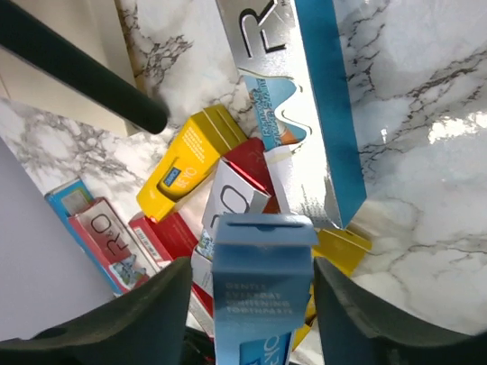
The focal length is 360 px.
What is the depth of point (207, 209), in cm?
29.1
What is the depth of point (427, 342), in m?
0.06
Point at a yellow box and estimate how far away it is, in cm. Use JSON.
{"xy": [210, 134], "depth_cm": 25.8}
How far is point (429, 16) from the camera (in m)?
0.17
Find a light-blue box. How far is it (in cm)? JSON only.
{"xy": [261, 270], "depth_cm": 12.2}
